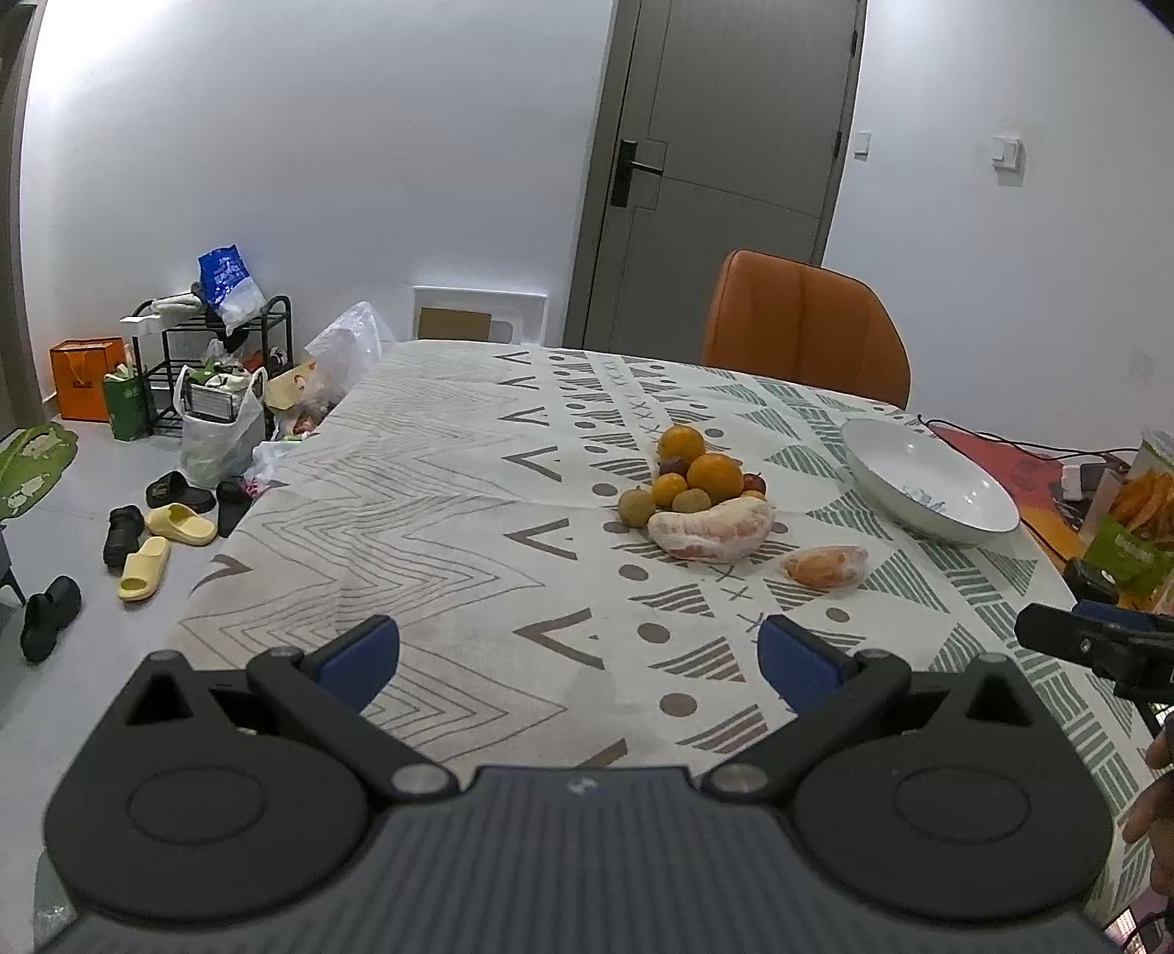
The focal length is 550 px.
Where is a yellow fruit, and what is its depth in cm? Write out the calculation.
Pixel: (715, 475)
Edges: (694, 461), (740, 493)
Span in pixels = √((740 − 694)² + (493 − 461)²) = 56 px
Real span ≈ 4.2 cm
Distance from the camera = focal length × real span ÷ span in pixels = 550 × 4.2 ÷ 56 = 41.2 cm
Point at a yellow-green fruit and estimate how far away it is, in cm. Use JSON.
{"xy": [637, 505], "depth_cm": 35.7}
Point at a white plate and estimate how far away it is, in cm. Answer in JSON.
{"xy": [915, 475], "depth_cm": 50.4}
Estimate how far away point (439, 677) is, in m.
0.231
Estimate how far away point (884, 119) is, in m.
1.277
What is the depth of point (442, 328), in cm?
175.8
